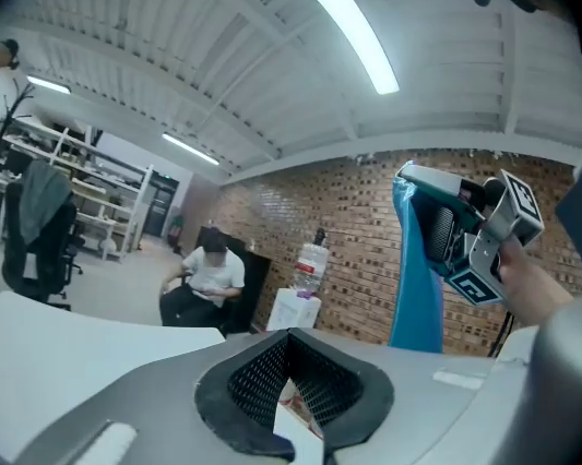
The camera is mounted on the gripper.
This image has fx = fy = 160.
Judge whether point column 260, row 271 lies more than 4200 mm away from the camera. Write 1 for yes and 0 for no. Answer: 0
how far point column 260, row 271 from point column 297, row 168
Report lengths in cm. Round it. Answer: About 153 cm.
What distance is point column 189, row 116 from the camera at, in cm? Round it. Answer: About 227 cm.
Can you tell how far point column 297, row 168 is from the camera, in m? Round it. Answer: About 2.33 m.
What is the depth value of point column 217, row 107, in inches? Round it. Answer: About 78 in.
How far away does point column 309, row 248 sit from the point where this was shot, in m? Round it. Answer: About 1.40 m.
